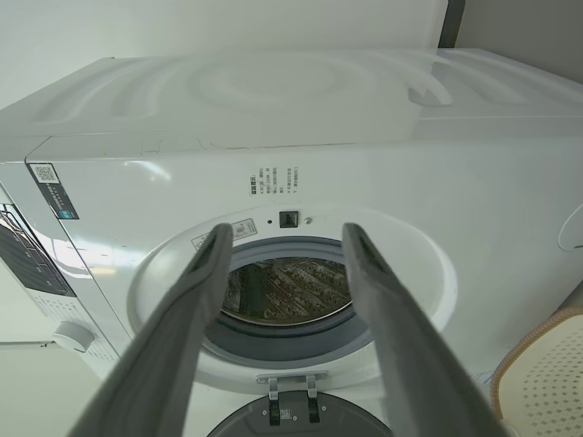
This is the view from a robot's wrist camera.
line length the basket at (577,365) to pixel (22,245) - 78.2 cm
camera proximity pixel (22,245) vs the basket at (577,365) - pixel (22,245)
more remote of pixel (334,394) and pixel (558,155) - pixel (334,394)
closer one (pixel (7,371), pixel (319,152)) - pixel (319,152)
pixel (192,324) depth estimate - 7.5 cm
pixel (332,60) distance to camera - 59.8 cm
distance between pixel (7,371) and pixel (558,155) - 196.8 cm
